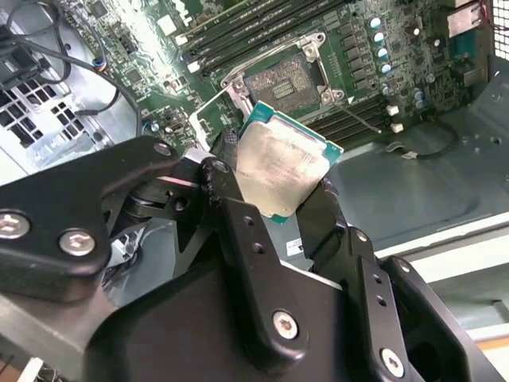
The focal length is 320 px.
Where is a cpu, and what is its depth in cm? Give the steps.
Location: (282, 167)
Edge pixels: (238, 143), (314, 188)
Span in the image = sqrt((314 - 238)**2 + (188 - 143)**2) = 88 px
True span ~ 4.2 cm
Distance from the camera = focal length * true span / span in the image = 320 * 4.2 / 88 = 15.3 cm
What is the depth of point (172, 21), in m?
0.268
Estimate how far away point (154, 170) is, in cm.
9.5
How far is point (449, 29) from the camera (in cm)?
24.2
